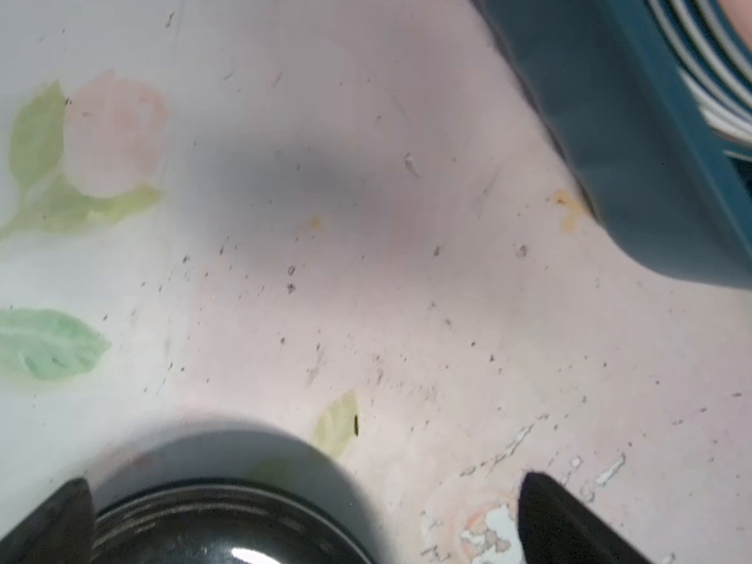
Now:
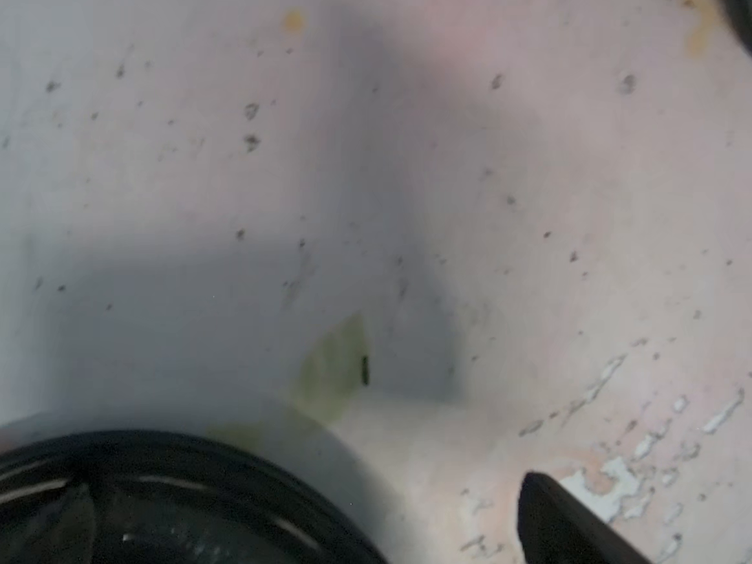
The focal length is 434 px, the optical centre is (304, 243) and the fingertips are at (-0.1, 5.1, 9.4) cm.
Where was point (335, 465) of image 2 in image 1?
[336, 488]
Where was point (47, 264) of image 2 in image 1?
[176, 355]
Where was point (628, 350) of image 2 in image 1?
[535, 422]
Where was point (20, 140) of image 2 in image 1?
[167, 287]
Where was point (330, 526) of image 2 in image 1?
[333, 527]
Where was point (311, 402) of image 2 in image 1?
[322, 444]
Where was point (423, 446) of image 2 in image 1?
[394, 479]
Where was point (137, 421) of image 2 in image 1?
[219, 452]
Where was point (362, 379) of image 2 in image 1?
[354, 431]
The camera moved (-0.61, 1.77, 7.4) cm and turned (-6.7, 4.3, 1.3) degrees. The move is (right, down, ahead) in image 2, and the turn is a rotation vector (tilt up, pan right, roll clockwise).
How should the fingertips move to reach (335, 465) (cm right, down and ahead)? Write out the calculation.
In image 1: (336, 488)
Lens distortion: small, but non-square pixels can throw off triangulation
Estimated depth ≈ 10.7 cm
Right of the camera ≈ 0.8 cm
Down from the camera ≈ 5.1 cm
Offset = (right, down, depth) - fingertips = (0.8, 5.1, 10.7) - (-0.1, 5.1, 9.4) = (0.9, 0.0, 1.3) cm
If I closed now, would that point be between the fingertips? maybe
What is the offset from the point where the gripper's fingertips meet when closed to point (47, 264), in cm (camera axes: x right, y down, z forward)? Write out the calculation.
In image 1: (176, 355)
Lens distortion: small
Without the rotation = (176, 355) rotated by (6.7, -4.3, -1.3) degrees = (145, 308)
Shift in x = 145 - 47 = 98 px
Pixels from centre = 145 - 304 = -159 px
Depth = (focal length × move right - pixels from centre × move ahead) / shift = (434 × (-0.61) - (-159) × 7.4) / 98 = (-264.74 - (-1176.6)) / 98 = 911.86 / 98 = 9.3 cm
Right of the camera = (x - centre x) × depth / focal length = (47 - 304) × 9.3 / 434 = -5.5 cm
Down from the camera = (y - centre y) × depth / focal length = (264 - 243) × 9.3 / 434 = 0.5 cm
Offset = (right, down, depth) - fingertips = (-5.5, 0.5, 9.3) - (-0.1, 5.1, 9.4) = (-5.4, -4.6, -0.1) cm
If I closed now, would that point be between the fingertips? no
